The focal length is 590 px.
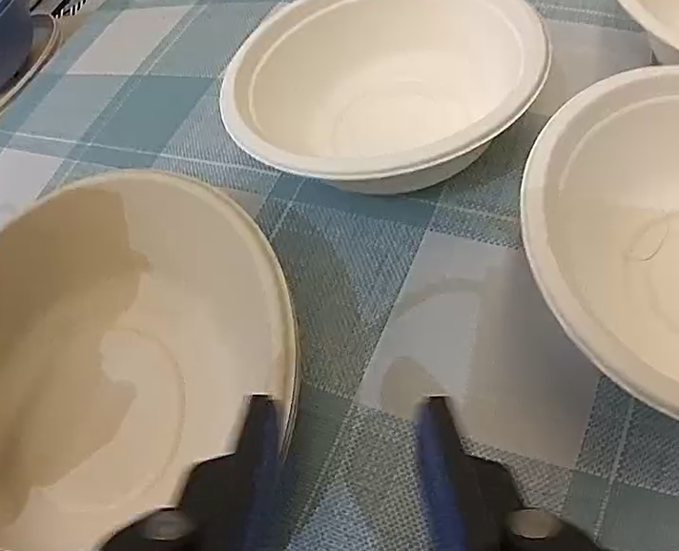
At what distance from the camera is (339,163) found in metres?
0.206

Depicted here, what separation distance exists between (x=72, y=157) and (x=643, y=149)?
1.043ft

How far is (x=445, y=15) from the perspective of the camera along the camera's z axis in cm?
26.9

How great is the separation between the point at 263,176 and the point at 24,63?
1.618ft

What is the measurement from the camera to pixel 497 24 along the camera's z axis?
9.62 inches

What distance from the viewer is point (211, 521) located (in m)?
0.080

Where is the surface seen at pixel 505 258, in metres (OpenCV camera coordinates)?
(0.064, -0.006, 0.219)

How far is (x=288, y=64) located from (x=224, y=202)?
100 millimetres

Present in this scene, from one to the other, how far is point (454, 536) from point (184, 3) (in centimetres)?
42.8

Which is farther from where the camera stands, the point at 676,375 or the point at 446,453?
the point at 676,375

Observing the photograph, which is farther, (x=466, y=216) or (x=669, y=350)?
(x=466, y=216)

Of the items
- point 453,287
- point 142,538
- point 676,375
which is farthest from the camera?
point 453,287

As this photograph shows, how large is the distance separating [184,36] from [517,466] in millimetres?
343

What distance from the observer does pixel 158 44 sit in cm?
37.8

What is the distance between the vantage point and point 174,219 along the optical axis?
0.227m

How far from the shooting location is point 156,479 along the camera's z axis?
0.664ft

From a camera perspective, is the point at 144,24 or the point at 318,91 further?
the point at 144,24

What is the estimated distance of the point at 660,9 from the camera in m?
0.249

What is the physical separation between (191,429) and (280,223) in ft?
0.326

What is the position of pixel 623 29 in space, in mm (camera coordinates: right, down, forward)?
(154, -134, 271)

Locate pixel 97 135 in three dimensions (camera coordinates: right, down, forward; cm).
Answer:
(-15.3, -8.8, 34.1)

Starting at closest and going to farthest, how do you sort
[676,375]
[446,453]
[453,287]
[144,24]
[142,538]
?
[142,538] → [446,453] → [676,375] → [453,287] → [144,24]

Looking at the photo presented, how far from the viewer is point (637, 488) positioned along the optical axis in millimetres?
162
